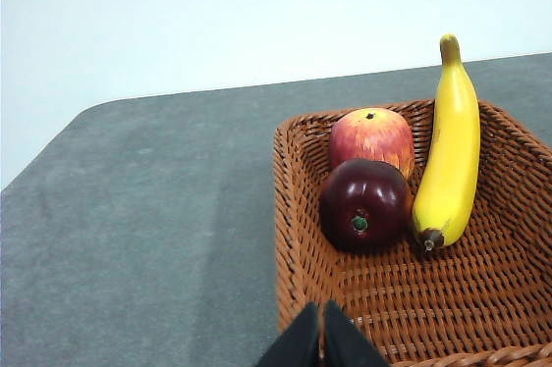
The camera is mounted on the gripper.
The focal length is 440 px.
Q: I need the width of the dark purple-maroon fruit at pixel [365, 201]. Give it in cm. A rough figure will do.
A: 6 centimeters
